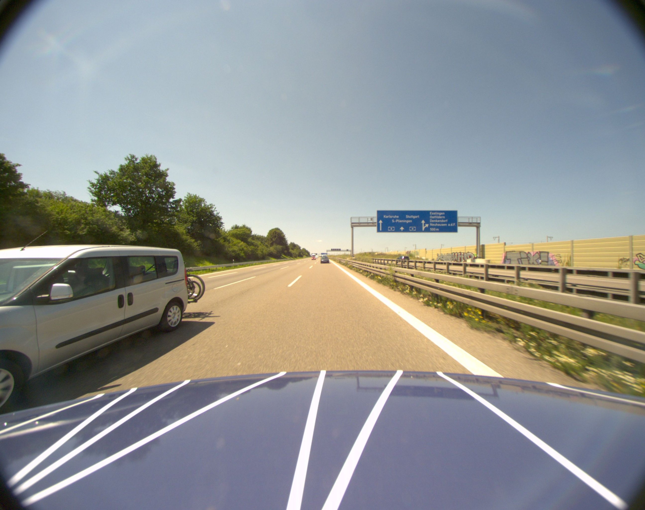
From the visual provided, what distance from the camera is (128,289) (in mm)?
3833

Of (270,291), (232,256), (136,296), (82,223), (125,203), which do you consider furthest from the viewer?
(232,256)

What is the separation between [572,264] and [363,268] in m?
26.0

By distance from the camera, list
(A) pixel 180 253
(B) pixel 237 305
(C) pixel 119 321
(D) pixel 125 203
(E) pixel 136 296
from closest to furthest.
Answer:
(C) pixel 119 321 < (E) pixel 136 296 < (B) pixel 237 305 < (D) pixel 125 203 < (A) pixel 180 253

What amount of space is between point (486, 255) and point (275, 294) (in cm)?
4323

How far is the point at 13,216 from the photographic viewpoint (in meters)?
13.8

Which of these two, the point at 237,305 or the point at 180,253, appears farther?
the point at 180,253

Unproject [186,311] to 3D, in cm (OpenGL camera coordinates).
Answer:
(-326, -127, -539)

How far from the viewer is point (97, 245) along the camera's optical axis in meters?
19.3

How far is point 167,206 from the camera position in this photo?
88.0ft

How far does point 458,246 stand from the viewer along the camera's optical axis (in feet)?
159

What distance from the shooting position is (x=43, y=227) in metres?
15.7

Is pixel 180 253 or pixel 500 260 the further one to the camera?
pixel 500 260

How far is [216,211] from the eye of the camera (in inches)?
1566

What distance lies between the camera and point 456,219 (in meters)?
39.8

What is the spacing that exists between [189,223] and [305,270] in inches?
873

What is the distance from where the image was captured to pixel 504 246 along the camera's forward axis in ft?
118

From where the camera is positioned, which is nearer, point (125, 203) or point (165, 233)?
point (125, 203)

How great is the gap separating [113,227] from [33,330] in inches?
1014

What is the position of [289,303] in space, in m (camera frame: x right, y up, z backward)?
(-1.24, -1.63, -8.09)

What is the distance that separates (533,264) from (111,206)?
175ft

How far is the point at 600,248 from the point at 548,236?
162 ft

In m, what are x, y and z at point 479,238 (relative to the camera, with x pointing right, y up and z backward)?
(27.59, 3.29, -40.09)
